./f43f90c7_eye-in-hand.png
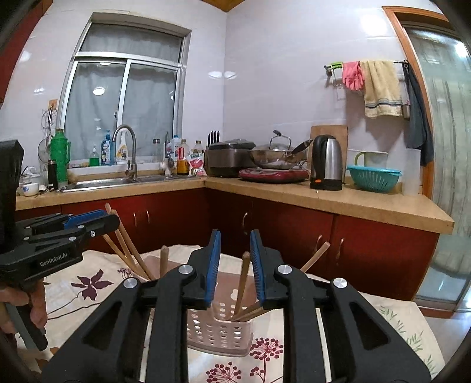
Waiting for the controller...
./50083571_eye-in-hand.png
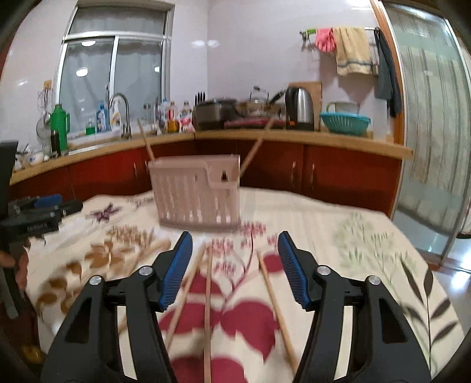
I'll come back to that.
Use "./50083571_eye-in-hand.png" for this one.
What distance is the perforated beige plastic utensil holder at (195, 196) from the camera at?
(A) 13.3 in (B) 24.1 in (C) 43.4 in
A
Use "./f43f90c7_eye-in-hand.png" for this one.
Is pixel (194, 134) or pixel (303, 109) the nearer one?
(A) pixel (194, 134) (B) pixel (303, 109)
B
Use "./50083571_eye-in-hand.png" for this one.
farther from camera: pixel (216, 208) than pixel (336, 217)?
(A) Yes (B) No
B
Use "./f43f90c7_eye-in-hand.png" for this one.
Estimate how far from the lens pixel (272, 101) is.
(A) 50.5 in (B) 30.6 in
A
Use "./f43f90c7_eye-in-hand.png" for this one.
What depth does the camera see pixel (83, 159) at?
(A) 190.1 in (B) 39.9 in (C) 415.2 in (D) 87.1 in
B
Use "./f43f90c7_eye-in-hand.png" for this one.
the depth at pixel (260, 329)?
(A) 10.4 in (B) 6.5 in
A
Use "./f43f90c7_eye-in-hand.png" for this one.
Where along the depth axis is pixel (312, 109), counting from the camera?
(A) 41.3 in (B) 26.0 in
A
